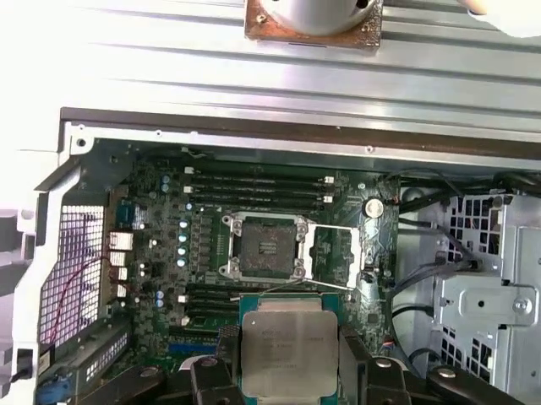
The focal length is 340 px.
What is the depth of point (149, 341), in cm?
36.4
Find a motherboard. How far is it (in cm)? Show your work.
Location: (224, 231)
Endpoints: (125, 259), (393, 277)
Size in the image = √((393 - 125)² + (277 - 259)²) = 269 px
Actual size ≈ 28.8 cm
Depth = focal length · actual size / size in the image = 340 · 28.8 / 269 = 36.4 cm
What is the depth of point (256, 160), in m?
0.358
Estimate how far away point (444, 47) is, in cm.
39.9
